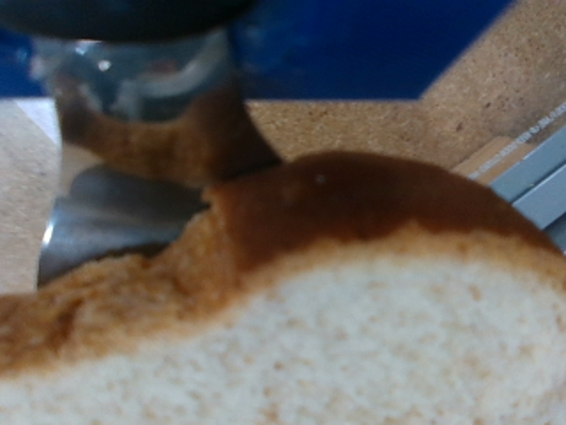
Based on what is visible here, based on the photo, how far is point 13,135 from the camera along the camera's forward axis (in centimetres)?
21.1

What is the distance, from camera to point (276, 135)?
8.95 inches

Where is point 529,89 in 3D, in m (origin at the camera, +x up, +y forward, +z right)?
(0.052, 0.237, 0.104)

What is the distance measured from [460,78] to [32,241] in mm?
191

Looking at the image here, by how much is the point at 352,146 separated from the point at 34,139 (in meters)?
0.13

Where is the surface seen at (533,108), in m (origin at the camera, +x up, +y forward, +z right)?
(0.045, 0.240, 0.106)

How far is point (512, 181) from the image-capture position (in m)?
0.18

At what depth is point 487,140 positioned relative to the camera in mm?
241

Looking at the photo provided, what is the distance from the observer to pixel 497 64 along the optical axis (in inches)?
9.13

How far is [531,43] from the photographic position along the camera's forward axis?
23.2 cm

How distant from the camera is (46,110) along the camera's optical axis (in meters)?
0.21

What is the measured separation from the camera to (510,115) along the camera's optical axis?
0.785ft

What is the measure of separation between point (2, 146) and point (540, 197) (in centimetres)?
19.7

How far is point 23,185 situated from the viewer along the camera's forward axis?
0.22 metres

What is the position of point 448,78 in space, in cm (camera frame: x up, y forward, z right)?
(5.6, 23.1, 6.7)
